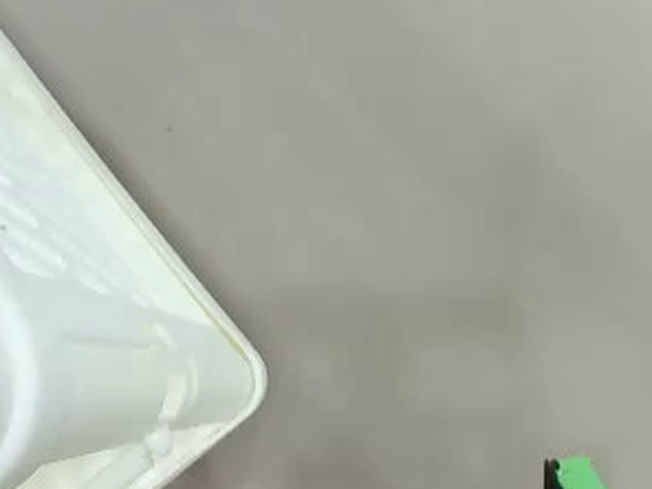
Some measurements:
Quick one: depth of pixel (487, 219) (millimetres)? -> It's roughly 248 mm from the lens.
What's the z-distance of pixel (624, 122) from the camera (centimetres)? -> It's 24.9 cm away.
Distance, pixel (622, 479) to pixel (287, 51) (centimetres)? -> About 17.7 cm apart.
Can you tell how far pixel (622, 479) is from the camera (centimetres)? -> Somewhere near 23.0 cm.
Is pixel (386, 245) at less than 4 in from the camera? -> no
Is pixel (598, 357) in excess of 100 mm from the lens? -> yes
